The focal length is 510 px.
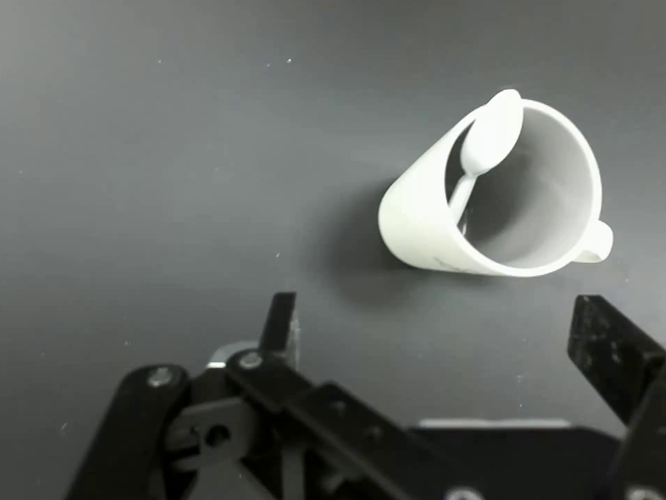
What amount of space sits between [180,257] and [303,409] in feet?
0.842

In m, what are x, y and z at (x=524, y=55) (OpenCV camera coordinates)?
(0.145, -0.147, 0.384)

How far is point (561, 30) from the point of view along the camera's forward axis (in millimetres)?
392

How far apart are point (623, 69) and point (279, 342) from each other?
15.84 inches

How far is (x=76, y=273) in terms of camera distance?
0.318m

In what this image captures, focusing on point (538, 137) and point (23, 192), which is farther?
point (23, 192)

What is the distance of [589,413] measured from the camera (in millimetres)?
374

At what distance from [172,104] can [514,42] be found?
255 millimetres

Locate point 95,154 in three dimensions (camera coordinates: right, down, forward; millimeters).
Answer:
(-150, -60, 325)

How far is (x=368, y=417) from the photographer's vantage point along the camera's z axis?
0.089m

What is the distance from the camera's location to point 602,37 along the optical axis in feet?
1.307

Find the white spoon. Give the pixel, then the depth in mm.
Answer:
(492,136), 223 mm

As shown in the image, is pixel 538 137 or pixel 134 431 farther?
pixel 538 137

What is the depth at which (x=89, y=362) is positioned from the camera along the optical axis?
1.037 ft

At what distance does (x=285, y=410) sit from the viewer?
93mm

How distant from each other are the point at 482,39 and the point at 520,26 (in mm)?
35

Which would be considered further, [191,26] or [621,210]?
[621,210]

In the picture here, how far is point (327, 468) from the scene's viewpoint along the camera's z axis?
9.5 cm
